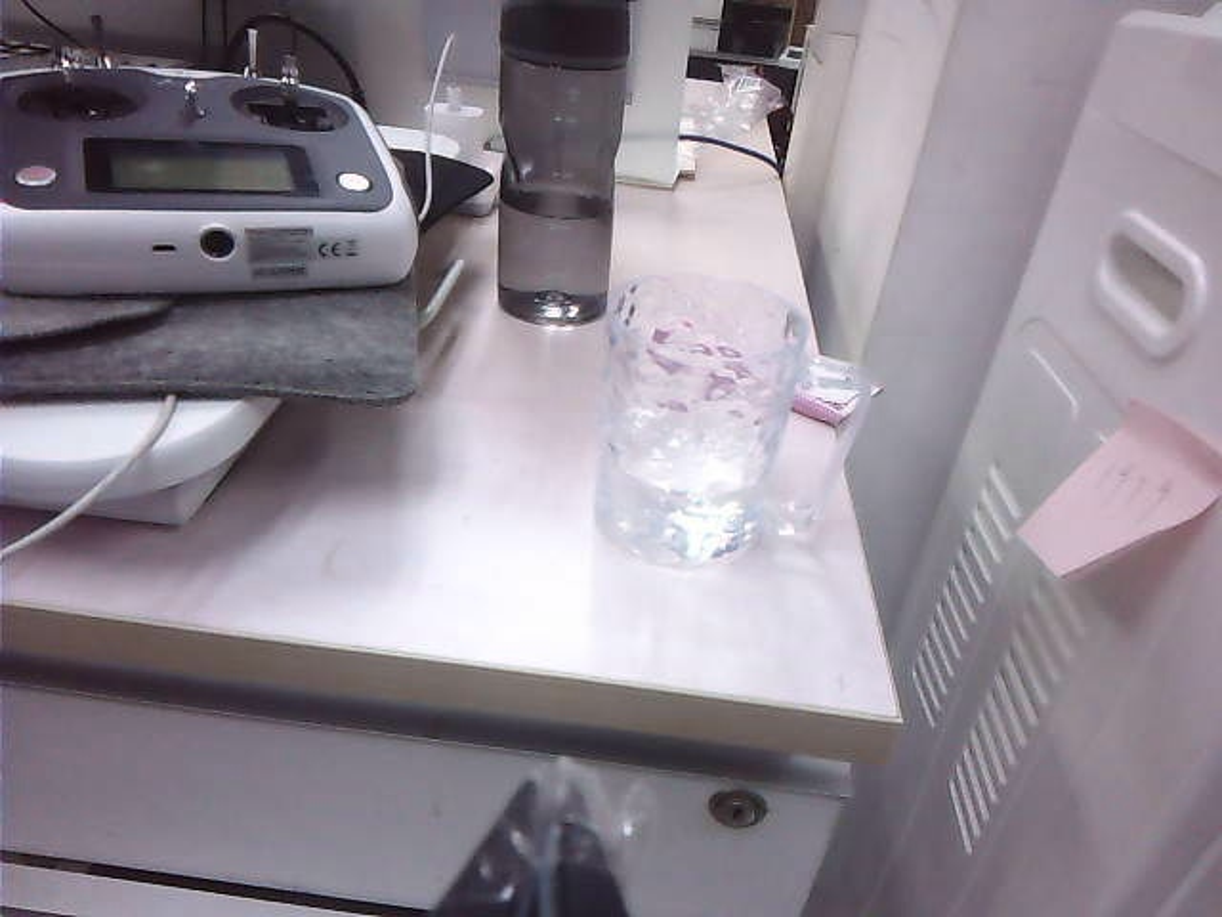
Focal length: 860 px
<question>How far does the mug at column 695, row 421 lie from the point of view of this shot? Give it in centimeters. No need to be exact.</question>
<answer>About 32 cm from the camera.</answer>
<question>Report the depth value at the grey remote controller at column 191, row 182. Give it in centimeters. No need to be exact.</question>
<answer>I'd estimate 35 cm.</answer>
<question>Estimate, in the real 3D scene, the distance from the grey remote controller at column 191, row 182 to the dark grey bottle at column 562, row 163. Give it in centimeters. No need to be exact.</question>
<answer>I get 20 cm.</answer>
